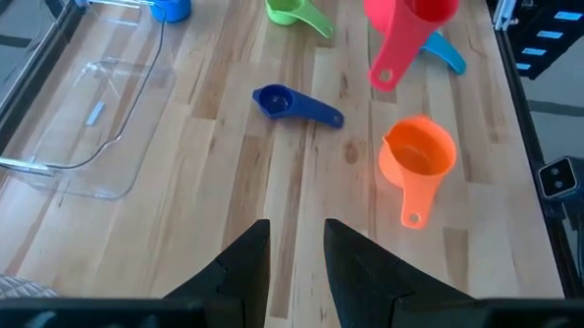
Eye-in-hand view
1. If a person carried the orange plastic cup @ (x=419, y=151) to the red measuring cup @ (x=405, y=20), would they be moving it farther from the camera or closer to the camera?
closer
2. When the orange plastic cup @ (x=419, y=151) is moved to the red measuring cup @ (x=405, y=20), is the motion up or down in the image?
up
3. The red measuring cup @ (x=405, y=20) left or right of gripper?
right
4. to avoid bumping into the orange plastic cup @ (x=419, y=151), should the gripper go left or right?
left
